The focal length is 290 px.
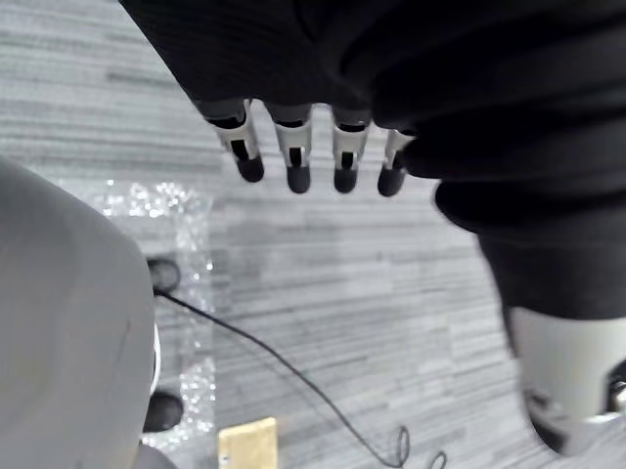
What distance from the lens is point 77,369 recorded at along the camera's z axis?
116 mm

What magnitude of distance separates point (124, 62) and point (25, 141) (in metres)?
0.199

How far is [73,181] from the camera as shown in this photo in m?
0.472

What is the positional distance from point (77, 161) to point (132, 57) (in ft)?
0.660

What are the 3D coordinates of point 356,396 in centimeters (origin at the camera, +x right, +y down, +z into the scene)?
(8.2, 34.4, 66.9)

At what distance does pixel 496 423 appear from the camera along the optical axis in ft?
2.761

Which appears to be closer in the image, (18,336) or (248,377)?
(18,336)

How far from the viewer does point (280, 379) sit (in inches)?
23.60

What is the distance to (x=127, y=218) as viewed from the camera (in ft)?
1.637

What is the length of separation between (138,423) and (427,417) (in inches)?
30.50

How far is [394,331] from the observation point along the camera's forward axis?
2.330 ft

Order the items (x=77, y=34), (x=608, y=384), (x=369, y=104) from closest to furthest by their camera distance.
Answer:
(x=369, y=104) < (x=608, y=384) < (x=77, y=34)

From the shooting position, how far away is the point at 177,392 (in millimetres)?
528

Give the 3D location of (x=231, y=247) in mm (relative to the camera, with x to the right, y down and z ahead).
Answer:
(-170, 7, 563)

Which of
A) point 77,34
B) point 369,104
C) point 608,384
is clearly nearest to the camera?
point 369,104

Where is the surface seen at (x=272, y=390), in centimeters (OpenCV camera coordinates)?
(-9.6, 29.3, 59.3)

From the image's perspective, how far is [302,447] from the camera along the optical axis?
2.026ft

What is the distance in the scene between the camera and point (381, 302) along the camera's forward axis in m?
0.697

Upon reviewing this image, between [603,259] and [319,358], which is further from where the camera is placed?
[319,358]

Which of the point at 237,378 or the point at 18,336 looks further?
the point at 237,378

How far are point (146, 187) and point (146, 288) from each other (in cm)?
41.4

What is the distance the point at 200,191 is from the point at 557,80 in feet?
1.851

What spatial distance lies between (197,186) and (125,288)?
0.431 metres
